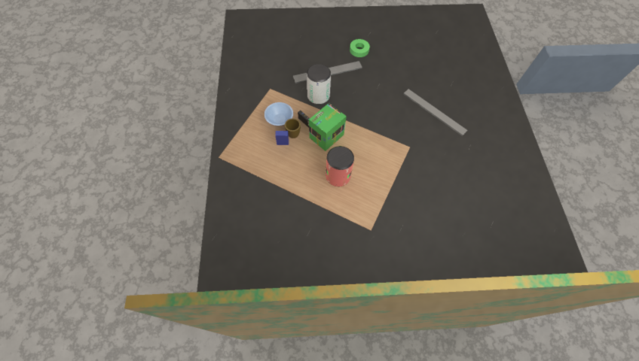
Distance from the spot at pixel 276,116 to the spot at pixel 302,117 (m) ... 0.090
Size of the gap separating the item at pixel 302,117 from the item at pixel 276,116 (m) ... 0.014
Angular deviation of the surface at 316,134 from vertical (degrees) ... 0
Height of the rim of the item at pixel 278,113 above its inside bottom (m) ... 0.025
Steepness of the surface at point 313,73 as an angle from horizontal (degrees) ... 1
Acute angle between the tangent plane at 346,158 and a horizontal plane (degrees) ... 0
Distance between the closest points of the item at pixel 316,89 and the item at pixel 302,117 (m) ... 0.065
